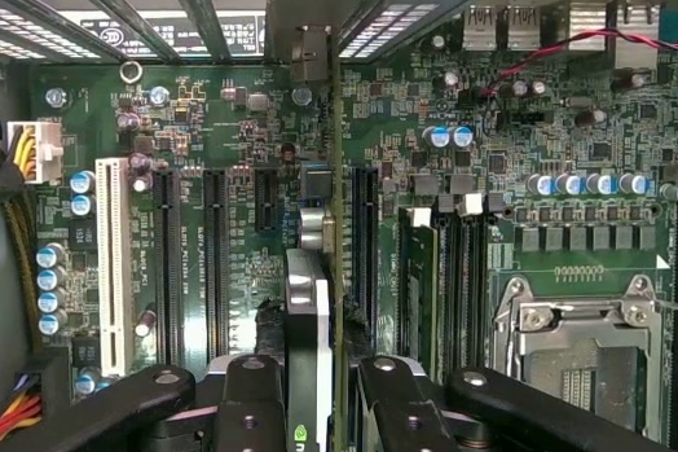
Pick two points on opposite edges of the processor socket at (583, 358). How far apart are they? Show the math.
Actual size ≈ 7.7 cm
Endpoints: (492, 358), (661, 358)
Size in pixels = 661 − 492 = 169 px
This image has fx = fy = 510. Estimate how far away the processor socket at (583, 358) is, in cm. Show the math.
Distance from the camera = focal length × actual size ÷ size in pixels = 510 × 7.7 ÷ 169 = 23.2 cm
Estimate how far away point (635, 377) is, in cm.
22.2
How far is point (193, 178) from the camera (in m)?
0.211
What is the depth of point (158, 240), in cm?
21.0
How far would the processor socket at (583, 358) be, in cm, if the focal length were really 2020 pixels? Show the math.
Distance from the camera = focal length × actual size ÷ size in pixels = 2020 × 7.7 ÷ 169 = 92.0 cm
